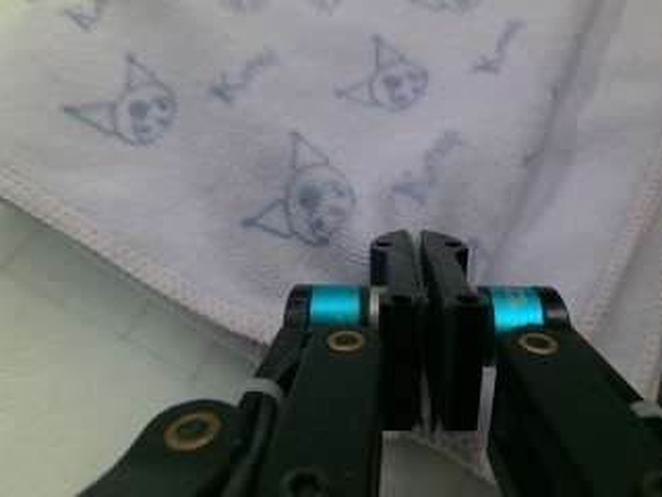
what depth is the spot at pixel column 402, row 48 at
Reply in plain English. Approximately 167 millimetres.
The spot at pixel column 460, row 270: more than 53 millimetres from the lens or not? yes
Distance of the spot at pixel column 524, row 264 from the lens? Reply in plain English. The camera is 119 millimetres from the spot at pixel column 524, row 264.
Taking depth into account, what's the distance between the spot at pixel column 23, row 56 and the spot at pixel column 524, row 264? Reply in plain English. About 158 millimetres apart.
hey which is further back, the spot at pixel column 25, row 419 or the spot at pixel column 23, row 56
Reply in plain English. It's the spot at pixel column 23, row 56.
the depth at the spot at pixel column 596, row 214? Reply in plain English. Roughly 126 millimetres.
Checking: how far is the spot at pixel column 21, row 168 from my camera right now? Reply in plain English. Maybe 118 millimetres.
